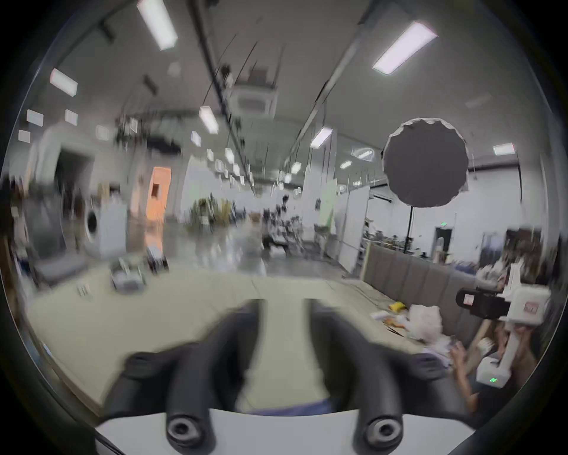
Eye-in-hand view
Which is nearer to the camera, would you say: the spot at pixel [345, 90] or the spot at pixel [267, 98]?
(A) the spot at pixel [267, 98] (B) the spot at pixel [345, 90]
Answer: (A)
I'd like the distance from the camera to the spot at pixel [241, 125].
(A) 1.74 m (B) 3.40 m (C) 6.65 m (D) 0.89 m
Answer: (C)
What's the distance from my viewpoint to the spot at pixel [413, 175]?
(A) 0.75 m (B) 0.52 m (C) 1.09 m (D) 1.57 m
Answer: (C)
which is deeper the spot at pixel [358, 315] or the spot at pixel [342, 93]
(A) the spot at pixel [342, 93] (B) the spot at pixel [358, 315]
Answer: (A)
Report the depth value at the spot at pixel [290, 369].
(A) 2.44 m (B) 0.42 m (C) 1.35 m (D) 0.75 m
Answer: (B)
